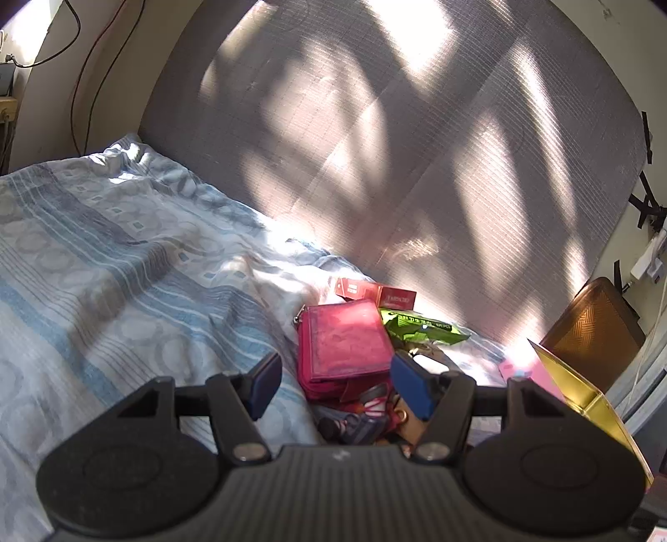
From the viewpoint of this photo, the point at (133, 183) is 31.0 centimeters away.
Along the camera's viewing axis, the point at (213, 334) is 19.6 centimeters out.
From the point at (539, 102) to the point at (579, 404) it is 60.8 centimeters.
